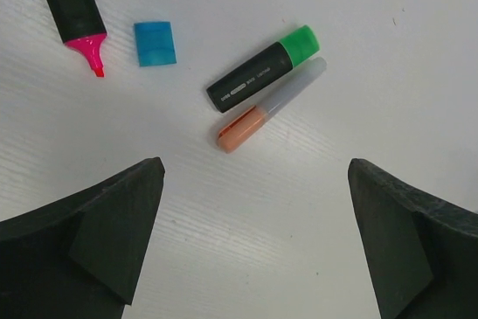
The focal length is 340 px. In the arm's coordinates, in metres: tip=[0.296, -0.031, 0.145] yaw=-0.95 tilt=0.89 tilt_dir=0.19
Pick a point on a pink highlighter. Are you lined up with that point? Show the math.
Pink highlighter: at (79, 22)
Spot straight below the gripper: (183, 131)
Error right in the picture ≈ -0.068 m
Error up in the picture ≈ 0.075 m
Picture right, in the arm's axes = (cos(yaw), sin(yaw)) = (cos(-0.95), sin(-0.95)) = (0.582, -0.813)
Picture up, in the arm's axes = (-sin(yaw), cos(yaw)) = (0.813, 0.582)
Move = error right * picture right + error up * picture up = -0.068 * (0.582, -0.813) + 0.075 * (0.813, 0.582) = (0.021, 0.099) m
Target = tip + move = (0.296, -0.031) + (0.021, 0.099) = (0.317, 0.068) m
Length of the move = sqrt(0.021^2 + 0.099^2) = 0.101 m
Lined up (within 0.02 m)? 0.101 >= 0.02, so no
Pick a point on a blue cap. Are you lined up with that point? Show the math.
Blue cap: at (153, 35)
Spot straight below the gripper: (183, 131)
Error right in the picture ≈ -0.022 m
Error up in the picture ≈ 0.070 m
Picture right, in the arm's axes = (cos(yaw), sin(yaw)) = (cos(-0.95), sin(-0.95)) = (0.582, -0.813)
Picture up, in the arm's axes = (-sin(yaw), cos(yaw)) = (0.813, 0.582)
Move = error right * picture right + error up * picture up = -0.022 * (0.582, -0.813) + 0.070 * (0.813, 0.582) = (0.044, 0.059) m
Target = tip + move = (0.296, -0.031) + (0.044, 0.059) = (0.340, 0.028) m
Length of the move = sqrt(0.044^2 + 0.059^2) = 0.074 m
Lined up (within 0.02 m)? 0.074 >= 0.02, so no
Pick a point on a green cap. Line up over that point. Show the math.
Green cap: at (300, 44)
Spot straight below the gripper: (183, 131)
Error right in the picture ≈ 0.097 m
Error up in the picture ≈ 0.070 m
Picture right, in the arm's axes = (cos(yaw), sin(yaw)) = (cos(-0.95), sin(-0.95)) = (0.582, -0.813)
Picture up, in the arm's axes = (-sin(yaw), cos(yaw)) = (0.813, 0.582)
Move = error right * picture right + error up * picture up = 0.097 * (0.582, -0.813) + 0.070 * (0.813, 0.582) = (0.113, -0.038) m
Target = tip + move = (0.296, -0.031) + (0.113, -0.038) = (0.409, -0.069) m
Length of the move = sqrt(0.113^2 + (-0.038)^2) = 0.119 m
Lined up before the move (within 0.02 m)? 0.119 >= 0.02, so no
